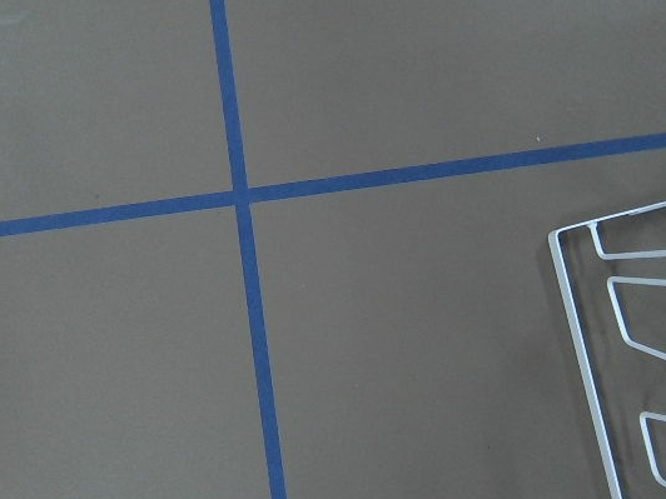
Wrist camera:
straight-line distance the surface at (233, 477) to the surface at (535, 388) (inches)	8
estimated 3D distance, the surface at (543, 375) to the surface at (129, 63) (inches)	14
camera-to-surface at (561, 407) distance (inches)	15
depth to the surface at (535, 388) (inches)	15
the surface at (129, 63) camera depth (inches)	16
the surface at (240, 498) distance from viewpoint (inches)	15
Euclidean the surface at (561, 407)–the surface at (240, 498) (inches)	9
